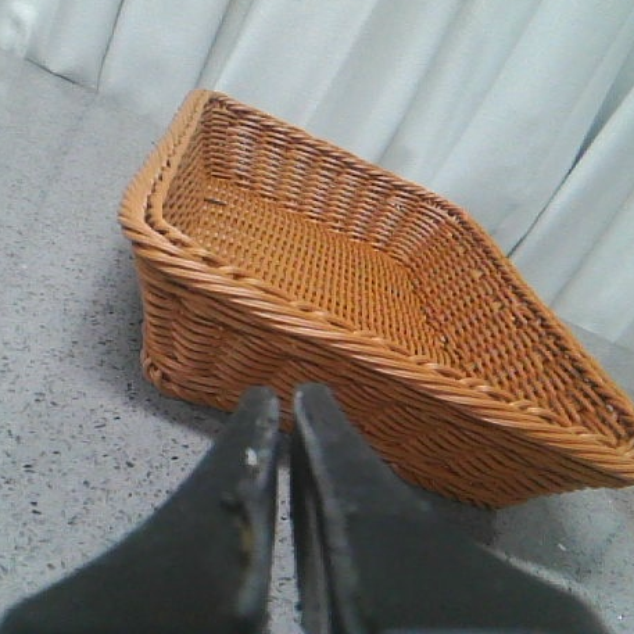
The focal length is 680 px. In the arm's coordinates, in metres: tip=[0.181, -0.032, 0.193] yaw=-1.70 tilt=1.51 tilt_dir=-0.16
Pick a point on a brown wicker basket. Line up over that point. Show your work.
Brown wicker basket: pixel (380, 303)
Where the gripper would land: below the picture
Error right in the picture ≈ 0.120 m
Error up in the picture ≈ 0.308 m
Picture right, in the arm's axes = (cos(yaw), sin(yaw)) = (cos(-1.70), sin(-1.70)) = (-0.129, -0.992)
Picture up, in the arm's axes = (-sin(yaw), cos(yaw)) = (0.992, -0.129)
Move = error right · picture right + error up · picture up = 0.120 · (-0.129, -0.992) + 0.308 · (0.992, -0.129) = (0.290, -0.159) m
Target = tip + move = (0.181, -0.032) + (0.290, -0.159) = (0.471, -0.191) m
Length of the move = √(0.290² + (-0.159)²) = 0.331 m
Already lined up (within 0.02 m)? 0.331 ≥ 0.02, so no
